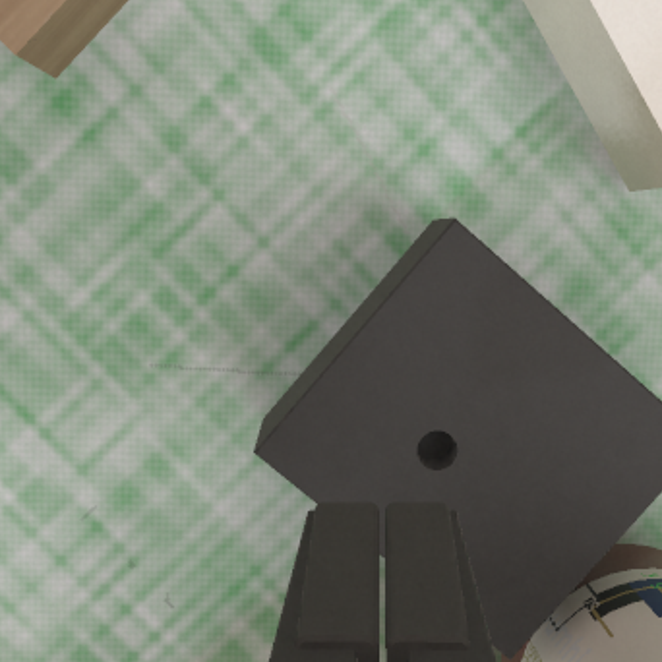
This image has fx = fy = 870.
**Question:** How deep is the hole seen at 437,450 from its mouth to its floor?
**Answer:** ~8 mm

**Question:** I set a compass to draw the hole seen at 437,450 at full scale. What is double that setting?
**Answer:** ~8 mm

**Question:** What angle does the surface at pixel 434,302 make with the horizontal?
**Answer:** ~0 deg

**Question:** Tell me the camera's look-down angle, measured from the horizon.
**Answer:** ~83 deg

